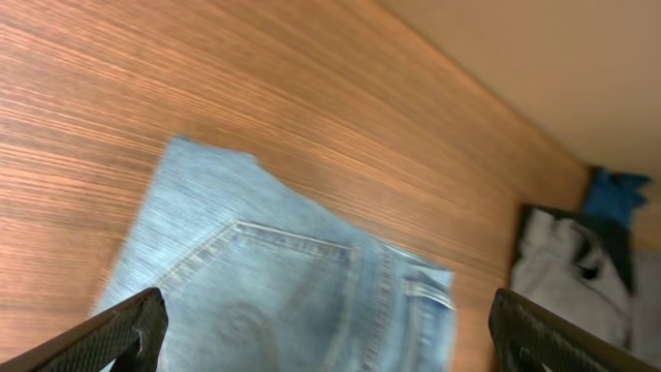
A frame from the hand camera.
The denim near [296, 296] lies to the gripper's left.
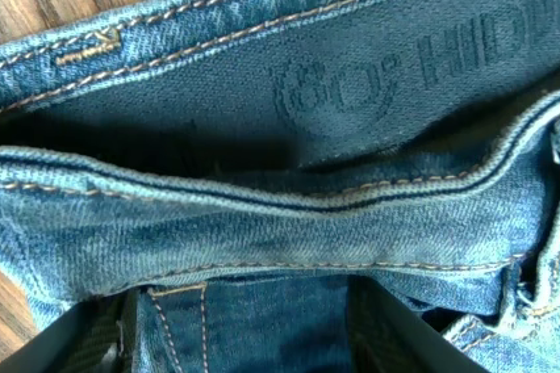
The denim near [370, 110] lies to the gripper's right.
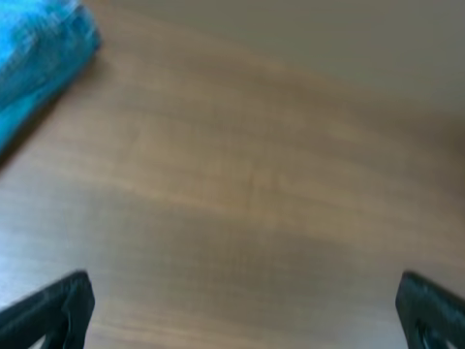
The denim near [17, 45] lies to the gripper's left.
